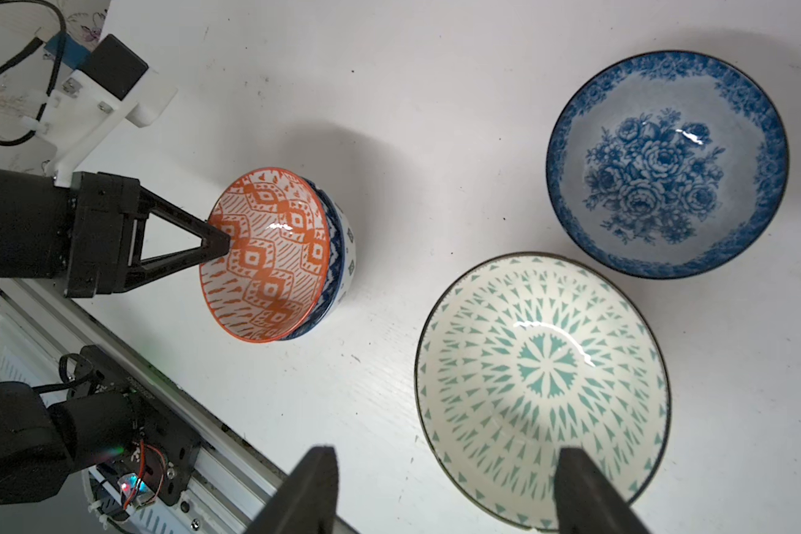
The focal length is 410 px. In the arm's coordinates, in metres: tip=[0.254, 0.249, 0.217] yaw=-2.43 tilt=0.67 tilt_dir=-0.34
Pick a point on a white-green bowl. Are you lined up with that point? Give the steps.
White-green bowl: at (542, 371)
Spot straight below the gripper: (535, 357)
Offset right in the picture ≈ 0.003 m
Offset up in the picture ≈ -0.007 m
Picture right, in the arm's axes = (cos(yaw), sin(yaw)) = (cos(-2.43), sin(-2.43)) = (-0.757, -0.653)
Picture up, in the arm's axes = (-sin(yaw), cos(yaw)) = (0.653, -0.757)
Move = offset right × picture right + offset up × picture up = 0.003 × (-0.757, -0.653) + (-0.007) × (0.653, -0.757) = (-0.007, 0.003) m
New position = tip + move = (0.254, 0.249) + (-0.007, 0.003) = (0.247, 0.252) m
Distance to move = √((-0.007)² + 0.003²) = 0.008 m
Lined up (within 0.02 m)? 0.008 < 0.02, so yes
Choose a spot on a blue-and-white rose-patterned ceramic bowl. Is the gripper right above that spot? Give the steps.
Blue-and-white rose-patterned ceramic bowl: at (668, 151)
Spot straight below the gripper: (535, 357)
Offset right in the picture ≈ 0.079 m
Offset up in the picture ≈ 0.118 m
Picture right, in the arm's axes = (cos(yaw), sin(yaw)) = (cos(-2.43), sin(-2.43)) = (-0.757, -0.653)
Picture up, in the arm's axes = (-sin(yaw), cos(yaw)) = (0.653, -0.757)
Move = offset right × picture right + offset up × picture up = 0.079 × (-0.757, -0.653) + 0.118 × (0.653, -0.757) = (0.017, -0.141) m
New position = tip + move = (0.254, 0.249) + (0.017, -0.141) = (0.271, 0.108) m
Distance to move = √(0.017² + (-0.141)²) = 0.142 m
Lined up (within 0.02 m)? 0.142 ≥ 0.02, so no
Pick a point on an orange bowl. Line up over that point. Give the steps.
Orange bowl: at (260, 284)
Spot straight below the gripper: (535, 357)
Offset right in the picture ≈ -0.222 m
Offset up in the picture ≈ 0.038 m
Picture right, in the arm's axes = (cos(yaw), sin(yaw)) = (cos(-2.43), sin(-2.43)) = (-0.757, -0.653)
Picture up, in the arm's axes = (-sin(yaw), cos(yaw)) = (0.653, -0.757)
Move = offset right × picture right + offset up × picture up = -0.222 × (-0.757, -0.653) + 0.038 × (0.653, -0.757) = (0.193, 0.116) m
New position = tip + move = (0.254, 0.249) + (0.193, 0.116) = (0.447, 0.365) m
Distance to move = √(0.193² + 0.116²) = 0.225 m
Lined up before the move (within 0.02 m)? 0.225 ≥ 0.02, so no
